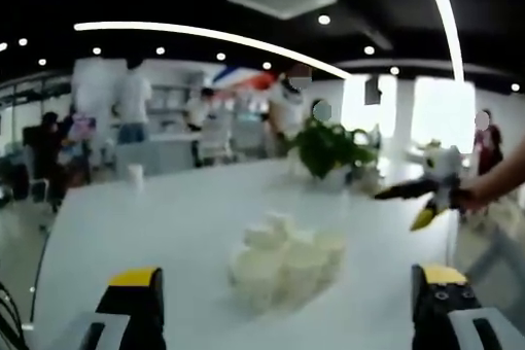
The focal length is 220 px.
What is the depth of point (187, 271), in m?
0.372
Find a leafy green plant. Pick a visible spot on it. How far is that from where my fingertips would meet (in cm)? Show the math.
Where the fingertips would meet: at (277, 260), depth ≈ 12.4 cm
Leafy green plant: at (326, 146), depth ≈ 83.7 cm
Ahead = object depth − fingertip depth = 83.7 − 12.4 = 71.3 cm
Right of the fingertips ≈ 17.9 cm
Down from the fingertips ≈ -16.3 cm
Total distance = √(ahead² + right² + down²) = √(71.3² + 17.9² + (-16.3)²) = 75.3 cm
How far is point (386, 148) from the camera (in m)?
5.289
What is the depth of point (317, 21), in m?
3.140
